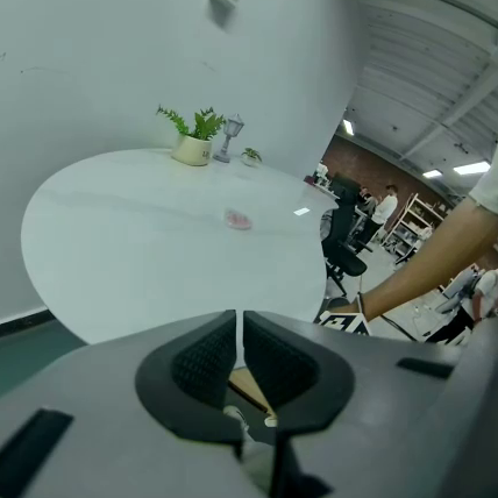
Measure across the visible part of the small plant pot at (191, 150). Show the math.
Actual span ~ 10.2 cm
Edge pixels: (175, 147), (209, 155)
Span in pixels = sqrt((209 - 175)**2 + (155 - 147)**2) = 35 px
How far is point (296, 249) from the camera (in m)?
0.311
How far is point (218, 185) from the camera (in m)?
0.433
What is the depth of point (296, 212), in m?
0.482
